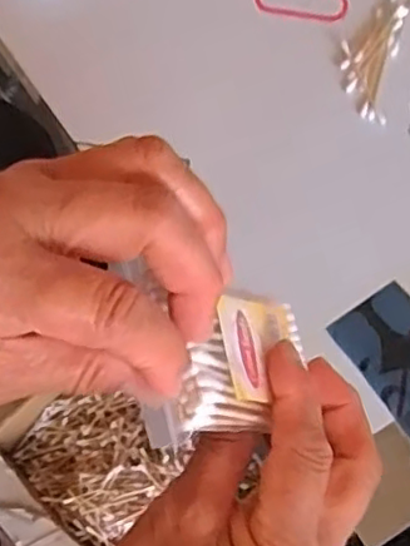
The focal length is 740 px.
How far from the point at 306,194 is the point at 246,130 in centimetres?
6.7

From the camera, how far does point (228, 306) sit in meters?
0.271

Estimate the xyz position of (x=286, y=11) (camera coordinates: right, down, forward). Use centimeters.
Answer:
(6.0, -19.1, 59.7)

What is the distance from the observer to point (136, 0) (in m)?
0.590

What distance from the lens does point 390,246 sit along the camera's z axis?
512mm

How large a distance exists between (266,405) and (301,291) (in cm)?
23.4

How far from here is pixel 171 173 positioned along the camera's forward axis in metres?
0.225

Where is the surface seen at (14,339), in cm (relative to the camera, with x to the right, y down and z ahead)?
(-5.8, 2.1, 22.3)

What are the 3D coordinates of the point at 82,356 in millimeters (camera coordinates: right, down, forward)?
(-39, 27, 231)

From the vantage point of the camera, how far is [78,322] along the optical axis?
203 millimetres

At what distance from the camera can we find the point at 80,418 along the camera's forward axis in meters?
0.883

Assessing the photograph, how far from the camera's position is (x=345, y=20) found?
1.935 feet

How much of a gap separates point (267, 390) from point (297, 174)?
0.291 m

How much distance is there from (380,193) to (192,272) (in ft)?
1.100

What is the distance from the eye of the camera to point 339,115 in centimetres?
55.7

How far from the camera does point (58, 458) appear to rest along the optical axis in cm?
86.8
